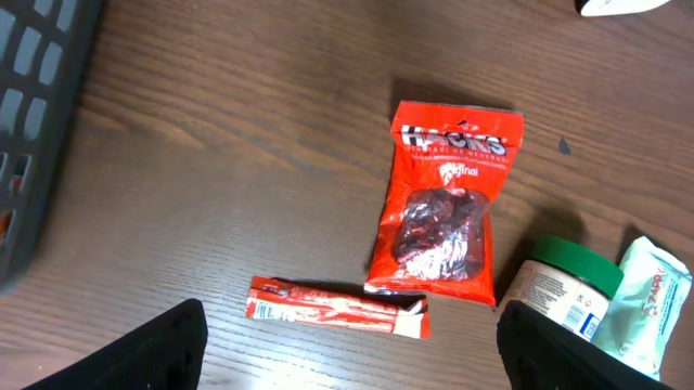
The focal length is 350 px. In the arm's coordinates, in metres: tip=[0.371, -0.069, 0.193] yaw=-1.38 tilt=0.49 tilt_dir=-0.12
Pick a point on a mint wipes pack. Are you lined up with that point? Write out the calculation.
Mint wipes pack: pixel (634, 330)
Where the gripper would land: (310, 237)
Error right in the image ≈ 0.274 m
Error up in the image ≈ -0.079 m
Image right, in the arm's axes = (cos(yaw), sin(yaw)) = (cos(-1.38), sin(-1.38)) = (0.190, -0.982)
Image up, in the arm's axes = (-sin(yaw), cos(yaw)) = (0.982, 0.190)
Move = error right * image right + error up * image up = 0.274 * (0.190, -0.982) + (-0.079) * (0.982, 0.190) = (-0.026, -0.284) m
Target = tip + move = (0.371, -0.069) + (-0.026, -0.284) = (0.345, -0.353) m
Length of the move = sqrt((-0.026)^2 + (-0.284)^2) = 0.285 m
Lined up (within 0.02 m)? 0.285 >= 0.02, so no
